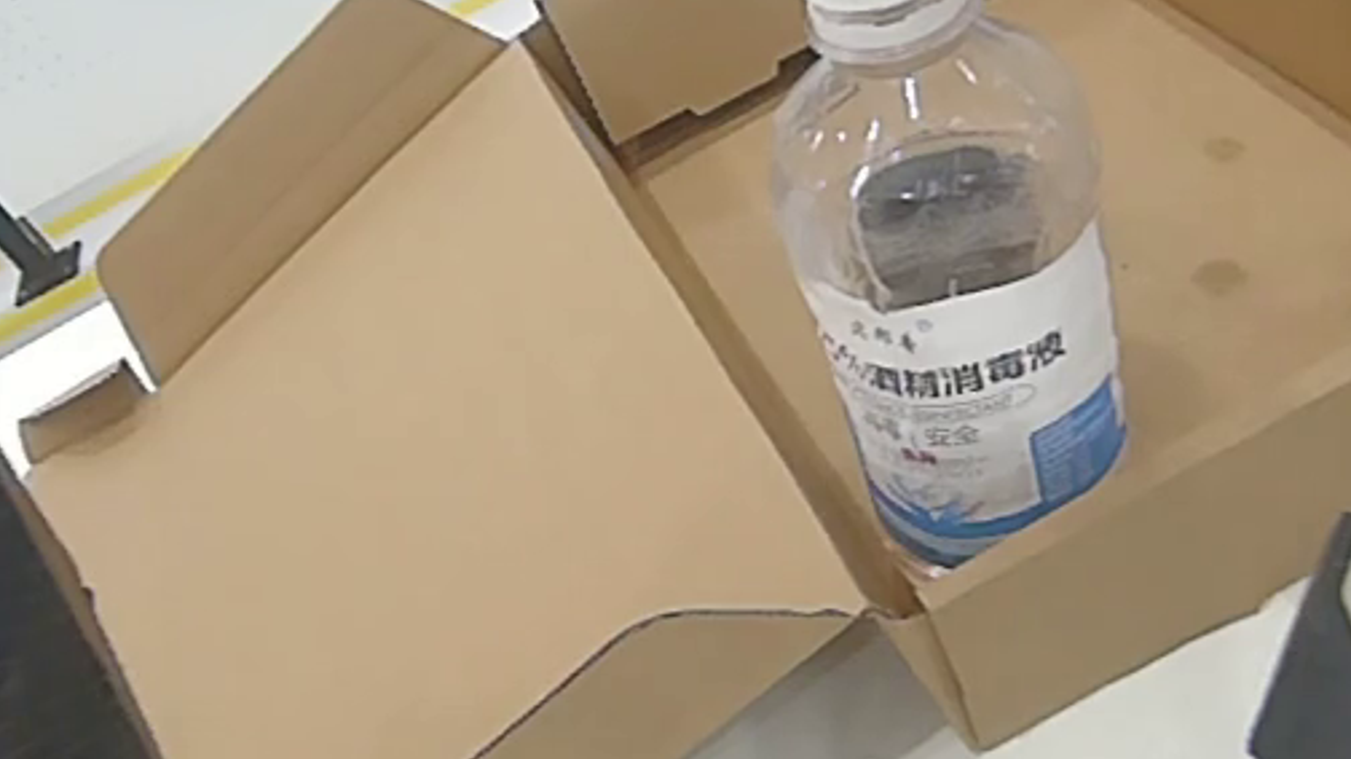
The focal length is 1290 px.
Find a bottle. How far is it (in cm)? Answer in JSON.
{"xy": [942, 154], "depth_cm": 23.3}
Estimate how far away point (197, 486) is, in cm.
45.0
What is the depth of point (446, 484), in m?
0.37
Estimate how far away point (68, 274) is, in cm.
242.3
